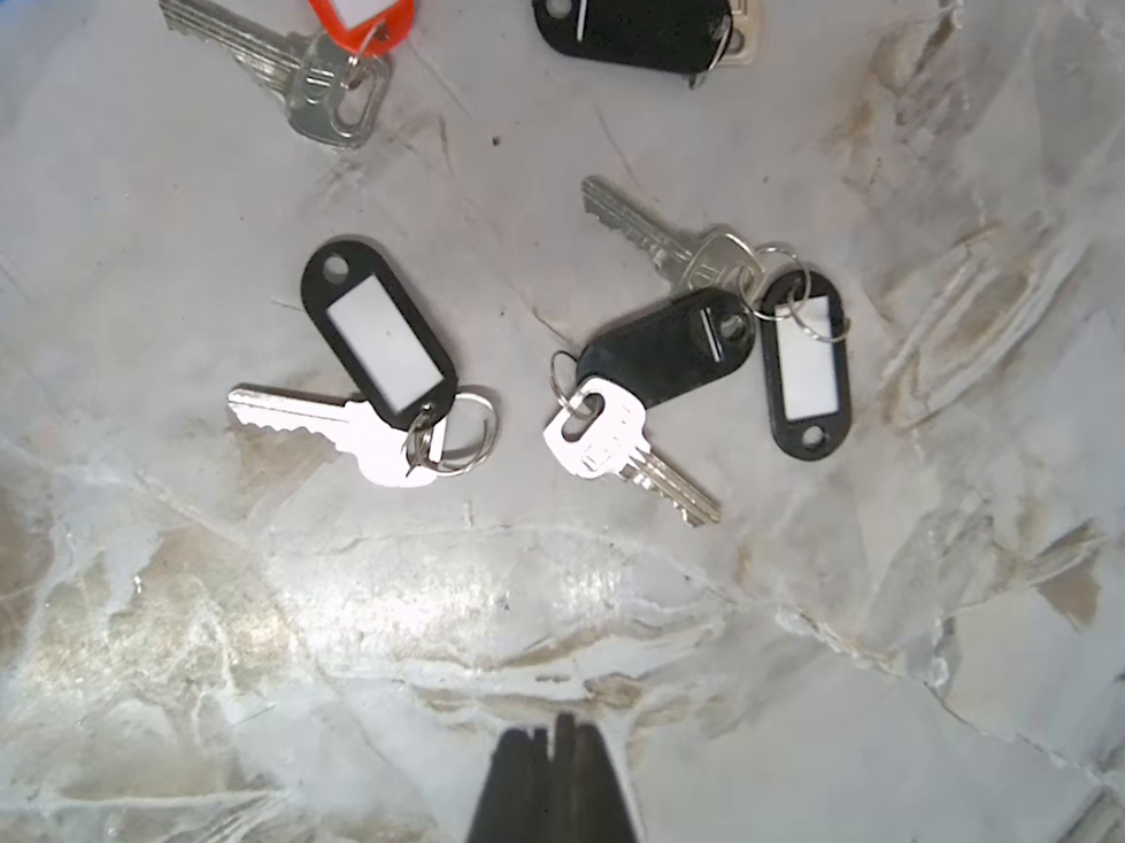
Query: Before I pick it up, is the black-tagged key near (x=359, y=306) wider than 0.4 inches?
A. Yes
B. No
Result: A
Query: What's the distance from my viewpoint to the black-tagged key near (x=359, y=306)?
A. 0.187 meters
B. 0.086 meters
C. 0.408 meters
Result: A
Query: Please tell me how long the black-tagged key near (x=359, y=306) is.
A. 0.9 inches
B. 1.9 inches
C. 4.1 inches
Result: B
